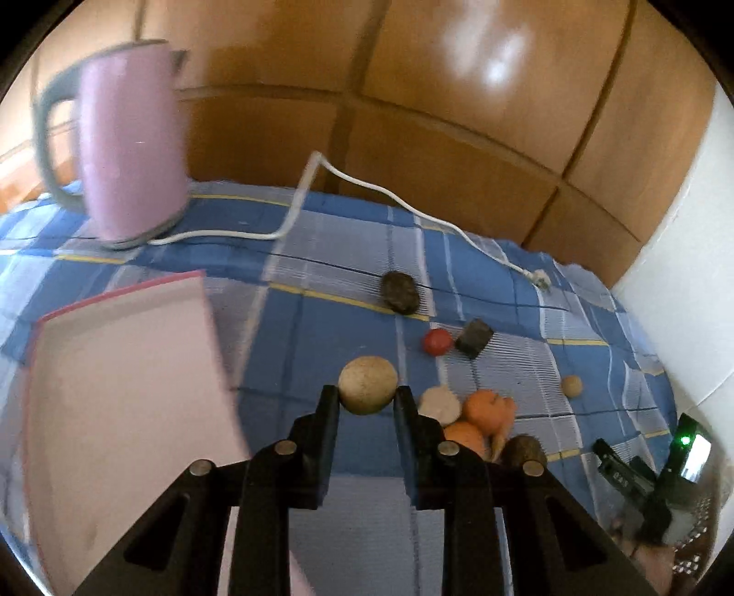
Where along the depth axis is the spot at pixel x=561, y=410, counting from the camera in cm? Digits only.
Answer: 25.3
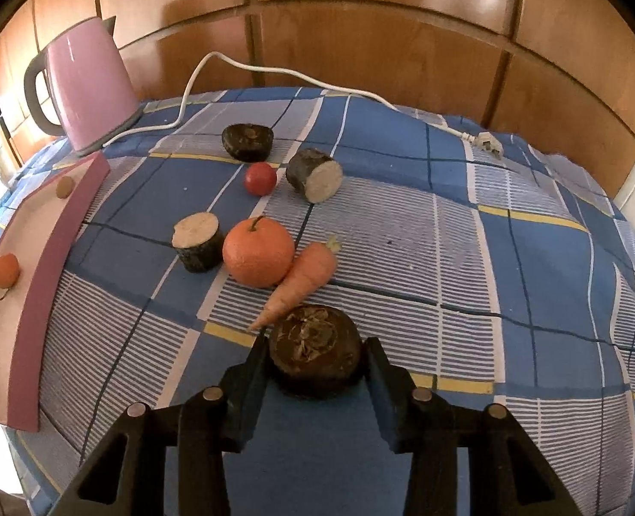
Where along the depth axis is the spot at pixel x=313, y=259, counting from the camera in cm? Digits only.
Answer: 14.0
